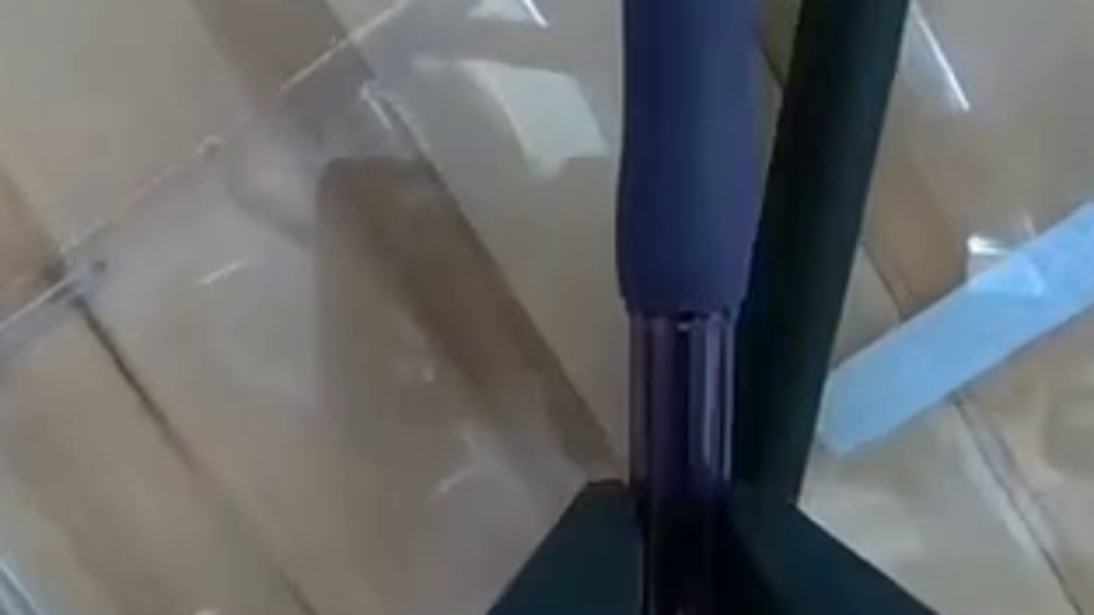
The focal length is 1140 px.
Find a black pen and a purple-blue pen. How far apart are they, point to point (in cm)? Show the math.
Black pen: pixel (833, 96), depth ≈ 11.1 cm
Purple-blue pen: pixel (683, 134), depth ≈ 9.3 cm
Offset across the image ≈ 1.8 cm
Depth offset = 11.1 − 9.3 = 1.8 cm
Straight-line distance = √(offset across the image² + depth offset²) = √(1.8² + 1.8²) = 2.5 cm
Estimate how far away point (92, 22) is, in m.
0.126
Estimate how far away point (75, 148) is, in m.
0.131
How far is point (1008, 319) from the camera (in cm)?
12.2
